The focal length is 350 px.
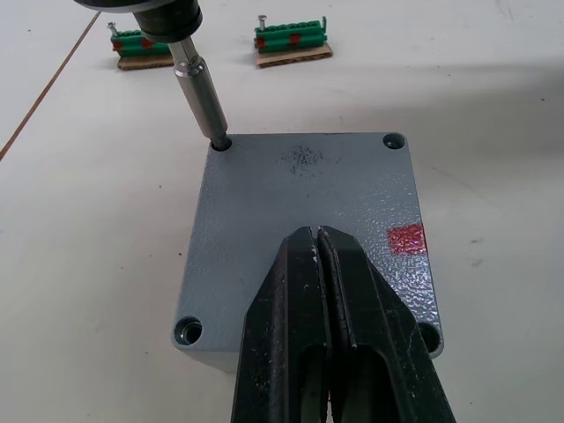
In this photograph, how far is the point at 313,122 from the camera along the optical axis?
20.6 centimetres

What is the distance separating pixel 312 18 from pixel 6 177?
0.230 meters

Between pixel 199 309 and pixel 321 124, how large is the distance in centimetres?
14.2

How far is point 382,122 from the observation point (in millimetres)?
203

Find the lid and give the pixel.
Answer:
[308, 194]

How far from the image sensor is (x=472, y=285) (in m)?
0.150

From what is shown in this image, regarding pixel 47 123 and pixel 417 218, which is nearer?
pixel 417 218

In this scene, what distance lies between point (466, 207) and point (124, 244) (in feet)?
0.554

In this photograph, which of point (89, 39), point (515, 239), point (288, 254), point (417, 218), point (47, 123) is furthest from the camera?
point (89, 39)

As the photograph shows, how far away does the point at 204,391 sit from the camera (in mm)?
133

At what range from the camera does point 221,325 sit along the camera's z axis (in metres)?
0.091

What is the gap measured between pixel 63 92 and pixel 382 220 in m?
0.236

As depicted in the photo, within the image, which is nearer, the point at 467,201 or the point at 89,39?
the point at 467,201

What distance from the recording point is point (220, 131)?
4.71 inches

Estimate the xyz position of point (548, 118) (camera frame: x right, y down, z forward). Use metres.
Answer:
(0.154, -0.053, 0.200)

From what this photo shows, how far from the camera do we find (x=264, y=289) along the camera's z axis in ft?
0.257

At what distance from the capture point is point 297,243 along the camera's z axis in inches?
3.58

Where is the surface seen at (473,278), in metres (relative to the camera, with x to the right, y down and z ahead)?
(0.083, 0.030, 0.151)
